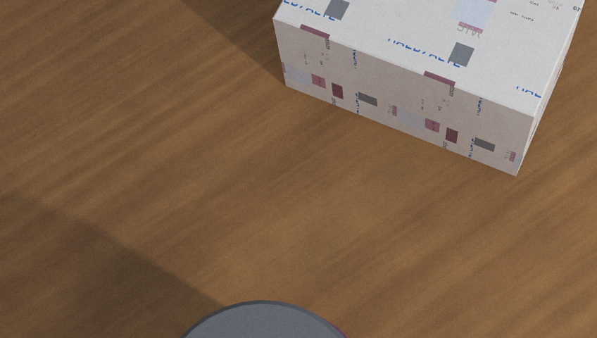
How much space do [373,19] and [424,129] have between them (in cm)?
6.9

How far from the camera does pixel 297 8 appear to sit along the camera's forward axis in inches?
19.12

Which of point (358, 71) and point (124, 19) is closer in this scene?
point (358, 71)

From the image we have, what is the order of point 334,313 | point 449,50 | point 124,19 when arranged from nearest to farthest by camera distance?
point 449,50
point 334,313
point 124,19

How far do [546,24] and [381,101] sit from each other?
89 millimetres

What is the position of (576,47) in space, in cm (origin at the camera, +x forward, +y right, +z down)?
(54.6, 14.7, -6.4)

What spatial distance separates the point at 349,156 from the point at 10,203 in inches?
6.99

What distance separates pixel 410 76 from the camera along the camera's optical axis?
1.558 feet

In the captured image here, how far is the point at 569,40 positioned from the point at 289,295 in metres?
0.18

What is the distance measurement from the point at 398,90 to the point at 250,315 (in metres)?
0.17

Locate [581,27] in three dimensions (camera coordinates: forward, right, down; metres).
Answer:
(0.551, 0.150, -0.075)

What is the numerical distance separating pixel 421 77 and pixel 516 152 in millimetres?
64

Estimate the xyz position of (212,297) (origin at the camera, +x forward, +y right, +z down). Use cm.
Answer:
(51.0, -4.3, 6.3)

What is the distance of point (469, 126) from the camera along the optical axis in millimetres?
494

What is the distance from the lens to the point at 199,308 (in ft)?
1.67

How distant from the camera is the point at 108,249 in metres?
0.52

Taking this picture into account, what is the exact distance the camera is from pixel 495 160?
20.24 inches

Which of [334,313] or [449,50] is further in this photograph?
[334,313]

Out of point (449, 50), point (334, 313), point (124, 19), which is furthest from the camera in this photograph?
point (124, 19)

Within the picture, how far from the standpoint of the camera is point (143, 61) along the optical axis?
0.56 m

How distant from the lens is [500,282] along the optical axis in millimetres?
502

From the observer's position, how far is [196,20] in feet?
1.87
